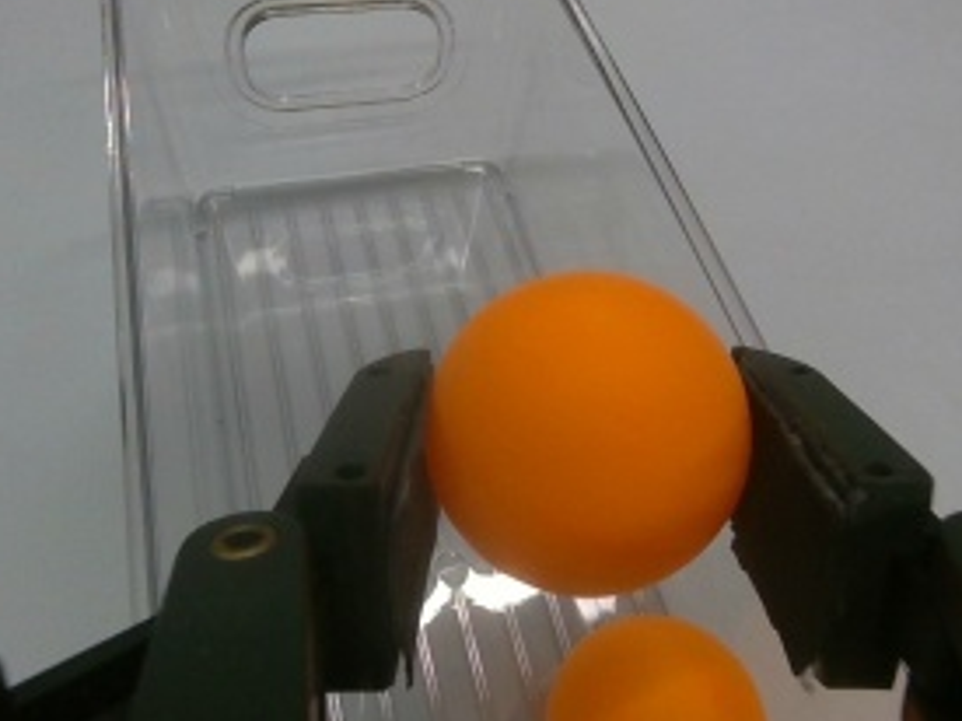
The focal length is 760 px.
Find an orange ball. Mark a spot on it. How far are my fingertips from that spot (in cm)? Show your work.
Where the fingertips would meet: at (572, 414), depth ≈ 11.4 cm
Orange ball: at (585, 432), depth ≈ 7.9 cm
Ahead = object depth - fingertip depth = 7.9 - 11.4 = -3.5 cm
Right of the fingertips ≈ -0.2 cm
Down from the fingertips ≈ 0.0 cm
Total distance = sqrt(ahead^2 + right^2 + down^2) = sqrt((-3.5)^2 + (-0.2)^2 + 0.0^2) = 3.5 cm
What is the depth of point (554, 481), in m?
0.079
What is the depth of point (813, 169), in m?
0.259
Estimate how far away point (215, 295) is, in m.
0.202
